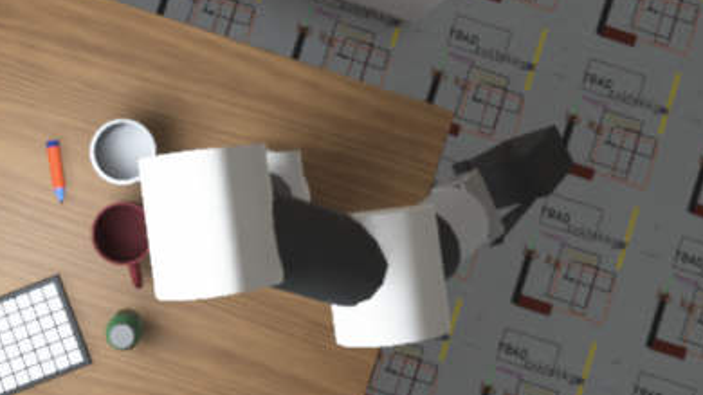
[request] Less than 0.76 metres from the camera: is that where the mug at <121, 150> is?
A) No
B) Yes
[reply] A)
[request] I want the one farther from the camera, the bottle at <125, 329> or point <307, 262>.
A) the bottle at <125, 329>
B) point <307, 262>
[reply] A)
[request] Estimate the camera's range to point <292, 206>.
A) 1.96 metres
B) 0.93 metres
[reply] B)
[request] What's the z-distance of point <51, 312> from the camera?
A) 1.44 metres
B) 0.75 metres
[reply] A)
[request] More than 0.68 metres between the camera and point <204, 83>?
A) No
B) Yes
[reply] B)
